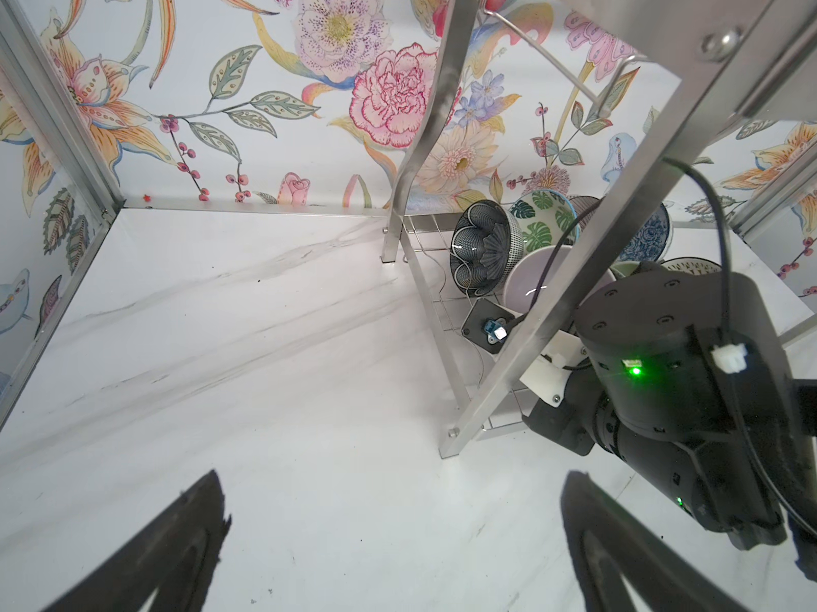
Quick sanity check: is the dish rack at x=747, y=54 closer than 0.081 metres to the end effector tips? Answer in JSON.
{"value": false}
